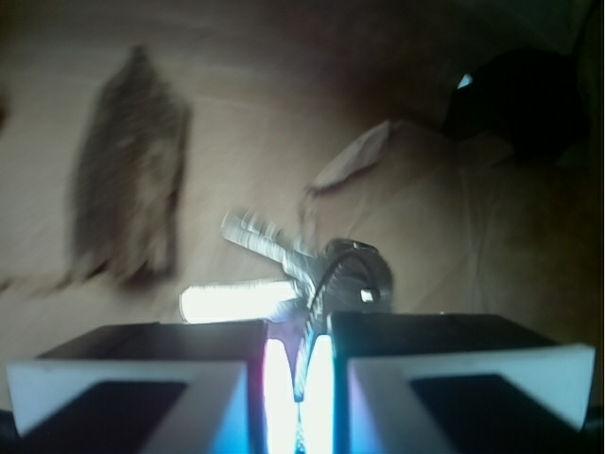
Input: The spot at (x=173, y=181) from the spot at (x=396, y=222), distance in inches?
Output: They're about 2.6 inches apart.
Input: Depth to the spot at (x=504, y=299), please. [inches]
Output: Approximately 3.4 inches.
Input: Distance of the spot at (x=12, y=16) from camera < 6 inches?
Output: Yes.
